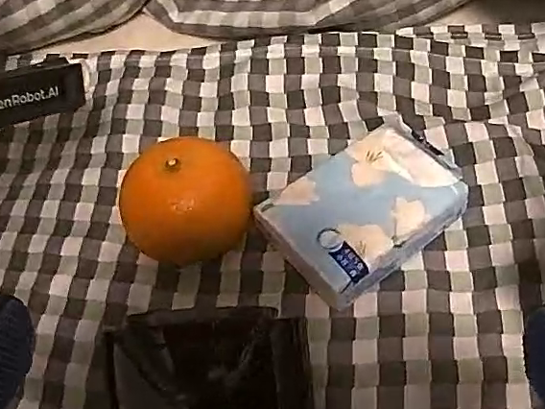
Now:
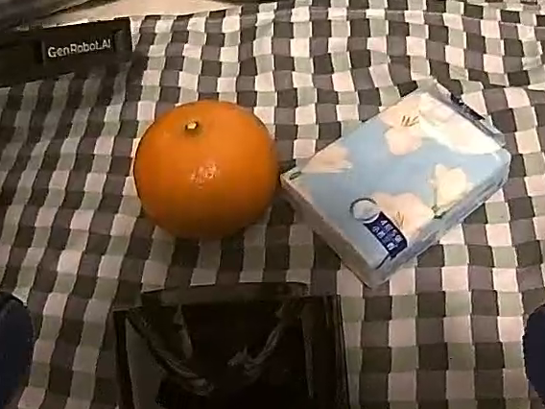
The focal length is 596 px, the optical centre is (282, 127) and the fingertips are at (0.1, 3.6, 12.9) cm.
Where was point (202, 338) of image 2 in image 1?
[182, 355]
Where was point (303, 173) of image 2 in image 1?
[275, 205]
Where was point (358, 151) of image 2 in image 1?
[325, 184]
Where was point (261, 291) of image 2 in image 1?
[236, 313]
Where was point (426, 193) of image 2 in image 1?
[387, 224]
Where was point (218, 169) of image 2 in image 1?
[196, 202]
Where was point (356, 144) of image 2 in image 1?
[324, 177]
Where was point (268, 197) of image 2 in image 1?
[242, 227]
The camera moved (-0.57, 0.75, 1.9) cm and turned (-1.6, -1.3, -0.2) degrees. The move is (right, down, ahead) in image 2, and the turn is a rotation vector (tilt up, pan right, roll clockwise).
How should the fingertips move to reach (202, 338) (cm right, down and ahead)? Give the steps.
Same point in image 1: (182, 355)
Lens distortion: too large to triangulate
Estimated depth ≈ 17.0 cm
Right of the camera ≈ -2.4 cm
Down from the camera ≈ 6.3 cm
Offset = (right, down, depth) − fingertips = (-2.4, 6.3, 17.0) − (0.1, 3.6, 12.9) = (-2.5, 2.7, 4.1) cm
Between the fingers? no
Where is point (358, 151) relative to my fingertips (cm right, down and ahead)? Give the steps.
Same point in image 1: (325, 184)
Lens distortion: small
Corrected for the turn = (325, 184) rotated by (1.6, 1.3, 0.2) degrees = (338, 168)
Disparity in x = 338 − 358 = -20 px
Pixels from centre = 338 − 282 = 56 px
Depth = (focal length × move right − pixels from centre × move ahead) / disparity = (596 × (-0.57) − 56 × 1.9) / (-20) = (-339.72 − 106.4) / (-20) = -446.12 / (-20) = 22.3 cm
Right of the camera = (x − centre x) × depth / focal length = (358 − 282) × 22.3 / 596 = 2.8 cm
Down from the camera = (y − centre y) × depth / focal length = (151 − 127) × 22.3 / 596 = 0.9 cm
Offset = (right, down, depth) − fingertips = (2.8, 0.9, 22.3) − (0.1, 3.6, 12.9) = (2.7, -2.7, 9.4) cm
Between the fingers? no
